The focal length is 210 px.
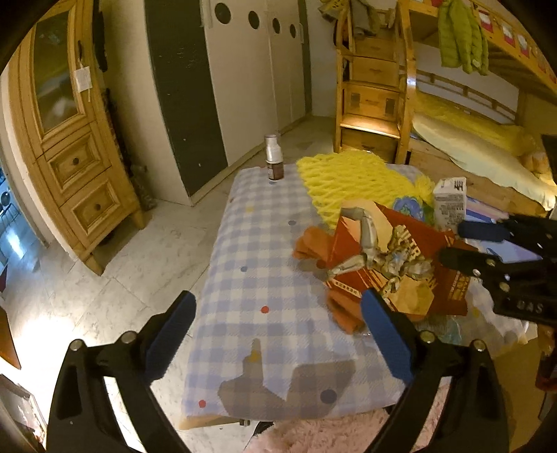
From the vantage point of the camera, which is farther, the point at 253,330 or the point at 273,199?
the point at 273,199

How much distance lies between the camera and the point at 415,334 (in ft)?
0.219

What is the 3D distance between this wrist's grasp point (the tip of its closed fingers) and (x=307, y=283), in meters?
0.121

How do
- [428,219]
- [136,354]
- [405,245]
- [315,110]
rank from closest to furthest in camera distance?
[136,354] < [405,245] < [428,219] < [315,110]

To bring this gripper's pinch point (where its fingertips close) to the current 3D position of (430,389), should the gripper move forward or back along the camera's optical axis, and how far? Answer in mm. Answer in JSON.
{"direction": "back", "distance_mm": 91}

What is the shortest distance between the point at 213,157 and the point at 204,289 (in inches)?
42.77

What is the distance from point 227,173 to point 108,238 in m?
0.868

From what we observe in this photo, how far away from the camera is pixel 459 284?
0.159m

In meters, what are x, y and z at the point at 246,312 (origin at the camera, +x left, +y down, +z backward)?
(0.034, 0.084, -0.224)

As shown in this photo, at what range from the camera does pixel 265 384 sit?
0.164 m

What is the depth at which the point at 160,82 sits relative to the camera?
25.94 inches

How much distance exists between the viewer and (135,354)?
57 mm

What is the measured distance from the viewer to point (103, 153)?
0.671 meters

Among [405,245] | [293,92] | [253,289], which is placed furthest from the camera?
[293,92]

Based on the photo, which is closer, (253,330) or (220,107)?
(253,330)

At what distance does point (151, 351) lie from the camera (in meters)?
0.062

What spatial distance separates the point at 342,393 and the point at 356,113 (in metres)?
1.738

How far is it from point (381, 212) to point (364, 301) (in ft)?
0.277

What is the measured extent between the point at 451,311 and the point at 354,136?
1.446 m

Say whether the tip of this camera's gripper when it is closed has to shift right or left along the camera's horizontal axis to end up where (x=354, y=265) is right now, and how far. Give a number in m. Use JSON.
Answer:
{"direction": "right", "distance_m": 0.066}

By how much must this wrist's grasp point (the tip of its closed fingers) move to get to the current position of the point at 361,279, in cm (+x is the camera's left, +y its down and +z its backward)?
(-7.2, 0.3, -4.1)

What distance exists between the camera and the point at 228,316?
222mm

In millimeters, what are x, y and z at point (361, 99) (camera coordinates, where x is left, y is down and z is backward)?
(-630, -1020, -1286)

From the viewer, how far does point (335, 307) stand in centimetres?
20.1

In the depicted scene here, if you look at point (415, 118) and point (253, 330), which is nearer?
point (253, 330)

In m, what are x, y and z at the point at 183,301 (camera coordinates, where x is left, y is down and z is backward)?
(0.046, 0.032, -0.094)

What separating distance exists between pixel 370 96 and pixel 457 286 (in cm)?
161.4
